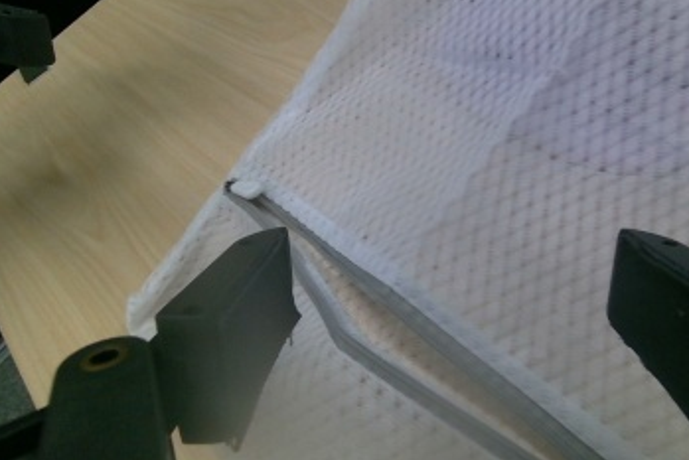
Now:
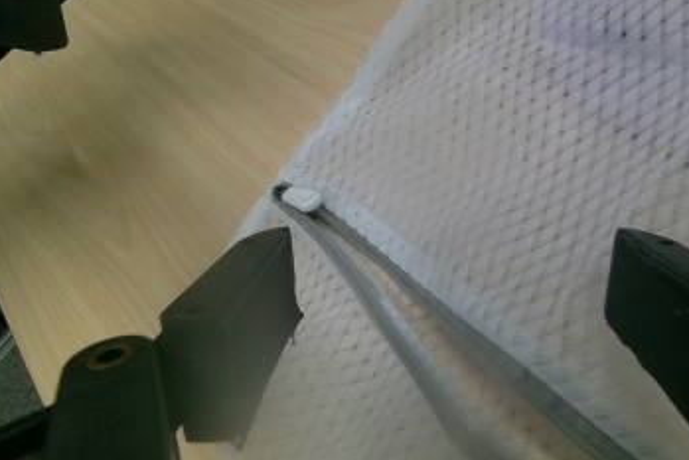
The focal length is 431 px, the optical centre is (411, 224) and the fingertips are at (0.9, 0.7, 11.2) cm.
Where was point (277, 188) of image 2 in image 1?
[228, 182]
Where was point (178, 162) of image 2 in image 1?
[148, 169]
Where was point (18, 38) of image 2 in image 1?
[15, 58]
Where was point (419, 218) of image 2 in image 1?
[339, 201]
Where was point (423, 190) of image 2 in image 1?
[344, 180]
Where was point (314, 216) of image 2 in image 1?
[258, 203]
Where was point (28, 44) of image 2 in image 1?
[23, 63]
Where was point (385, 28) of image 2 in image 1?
[317, 54]
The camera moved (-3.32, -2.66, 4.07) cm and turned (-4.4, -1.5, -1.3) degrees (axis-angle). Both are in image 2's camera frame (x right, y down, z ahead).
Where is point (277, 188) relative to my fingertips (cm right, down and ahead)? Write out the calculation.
In image 1: (228, 182)
Lens distortion: small
Without the rotation = (228, 182) rotated by (4.4, 1.5, 1.3) degrees = (241, 145)
Shift in y = 145 - 188 = -43 px
Pixels from centre = 145 - 224 = -79 px
Depth = (focal length * move down - pixels from centre * move ahead) / shift = (431 * (-2.66) - (-79) * 4.07) / (-43) = (-1146.46 - (-321.53)) / (-43) = -824.93 / (-43) = 19.2 cm
Right of the camera = (x - centre x) * depth / focal length = (277 - 411) * 19.2 / 431 = -6.0 cm
Down from the camera = (y - centre y) * depth / focal length = (188 - 224) * 19.2 / 431 = -1.6 cm
From the fingertips = (right, down, depth) - fingertips = (-6.0, -1.6, 19.2) - (0.9, 0.7, 11.2) = (-6.9, -2.3, 8.0) cm
If I closed now, would that point be between the fingertips? no
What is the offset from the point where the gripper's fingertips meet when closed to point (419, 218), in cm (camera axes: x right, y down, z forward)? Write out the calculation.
In image 1: (339, 201)
Lens distortion: small
Without the rotation = (339, 201) rotated by (4.4, 1.5, 1.3) degrees = (351, 166)
Shift in x = 351 - 419 = -68 px
Pixels from centre = 351 - 411 = -60 px
Depth = (focal length * move right - pixels from centre * move ahead) / shift = (431 * (-3.32) - (-60) * 4.07) / (-68) = (-1430.92 - (-244.2)) / (-68) = -1186.72 / (-68) = 17.5 cm
Right of the camera = (x - centre x) * depth / focal length = (419 - 411) * 17.5 / 431 = 0.3 cm
Down from the camera = (y - centre y) * depth / focal length = (218 - 224) * 17.5 / 431 = -0.2 cm
From the fingertips = (right, down, depth) - fingertips = (0.3, -0.2, 17.5) - (0.9, 0.7, 11.2) = (-0.6, -0.9, 6.3) cm
If I closed now, would that point be between the fingertips? no
